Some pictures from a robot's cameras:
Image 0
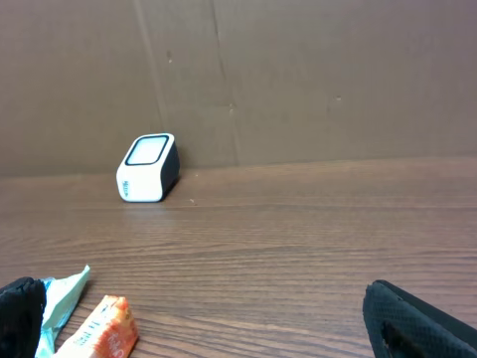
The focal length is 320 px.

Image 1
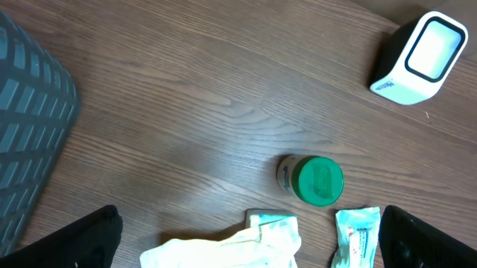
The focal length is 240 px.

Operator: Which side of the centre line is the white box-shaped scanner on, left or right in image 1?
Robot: right
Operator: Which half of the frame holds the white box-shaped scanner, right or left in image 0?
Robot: left
